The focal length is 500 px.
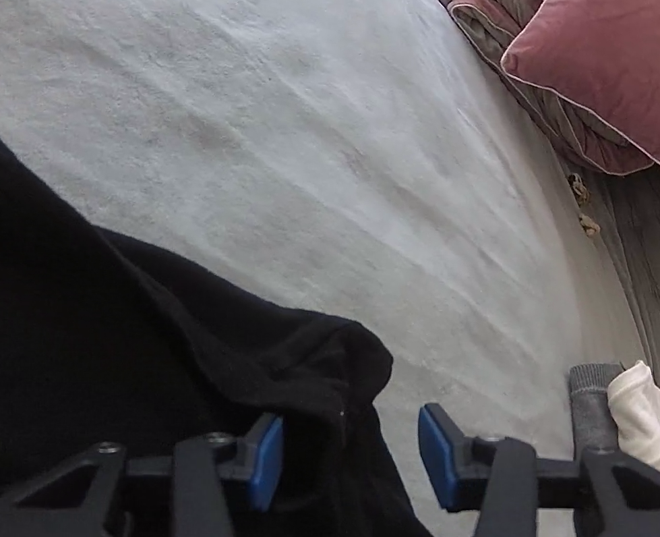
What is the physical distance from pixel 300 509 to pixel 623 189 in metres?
0.931

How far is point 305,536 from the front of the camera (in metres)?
0.142

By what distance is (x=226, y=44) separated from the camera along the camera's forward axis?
228mm

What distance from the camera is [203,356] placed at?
0.486 feet

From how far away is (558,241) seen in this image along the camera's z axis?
523 mm

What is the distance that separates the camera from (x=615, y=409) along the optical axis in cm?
35.6

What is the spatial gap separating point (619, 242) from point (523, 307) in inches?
22.24

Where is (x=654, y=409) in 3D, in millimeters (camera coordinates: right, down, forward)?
(269, 114, 344)

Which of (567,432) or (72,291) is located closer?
(72,291)

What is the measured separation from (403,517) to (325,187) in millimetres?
153

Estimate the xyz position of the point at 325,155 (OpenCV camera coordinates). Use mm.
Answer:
(-2, -58, 253)

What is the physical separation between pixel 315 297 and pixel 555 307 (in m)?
0.315

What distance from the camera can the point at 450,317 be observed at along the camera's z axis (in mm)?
282

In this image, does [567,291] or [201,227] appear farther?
[567,291]

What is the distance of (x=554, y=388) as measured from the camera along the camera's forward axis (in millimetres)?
369

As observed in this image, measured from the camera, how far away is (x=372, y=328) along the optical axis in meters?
0.226

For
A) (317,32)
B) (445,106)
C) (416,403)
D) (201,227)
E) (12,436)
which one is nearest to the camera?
(12,436)

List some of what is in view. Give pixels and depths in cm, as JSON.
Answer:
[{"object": "pale sheet", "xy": [224, 91], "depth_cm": 21.3}, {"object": "pink pillow", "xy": [649, 23], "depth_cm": 47.5}]
